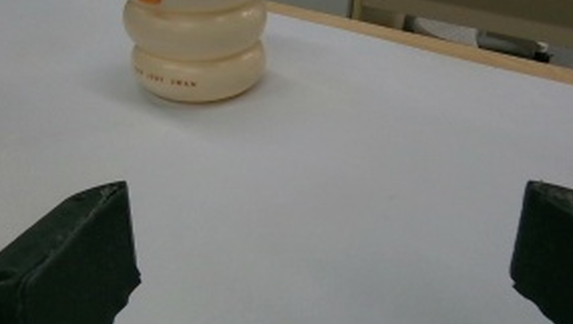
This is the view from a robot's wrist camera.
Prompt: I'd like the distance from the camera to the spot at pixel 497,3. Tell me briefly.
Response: 129.8 cm, roughly.

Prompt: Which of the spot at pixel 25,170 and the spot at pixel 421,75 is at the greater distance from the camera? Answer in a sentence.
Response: The spot at pixel 421,75 is more distant.

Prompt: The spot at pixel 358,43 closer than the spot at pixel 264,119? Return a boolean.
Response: False

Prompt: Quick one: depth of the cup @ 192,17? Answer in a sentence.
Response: It's 28.3 cm away.

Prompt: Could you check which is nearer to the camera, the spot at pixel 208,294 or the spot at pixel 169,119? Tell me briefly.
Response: The spot at pixel 208,294, it seems.

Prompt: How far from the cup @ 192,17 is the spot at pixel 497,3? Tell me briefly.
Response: ~128.1 cm

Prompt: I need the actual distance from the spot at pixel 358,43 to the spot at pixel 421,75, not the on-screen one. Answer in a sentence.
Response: It's about 8.2 cm.

